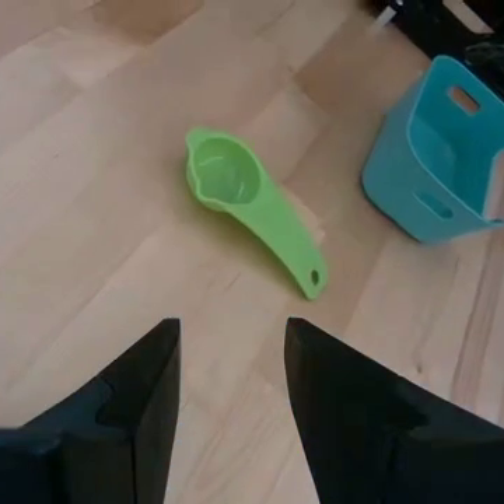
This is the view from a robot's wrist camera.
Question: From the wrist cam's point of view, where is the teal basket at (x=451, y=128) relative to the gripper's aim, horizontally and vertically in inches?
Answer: right by 9.4 inches, up by 1.0 inches

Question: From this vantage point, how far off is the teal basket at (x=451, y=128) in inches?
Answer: approx. 16.9 inches

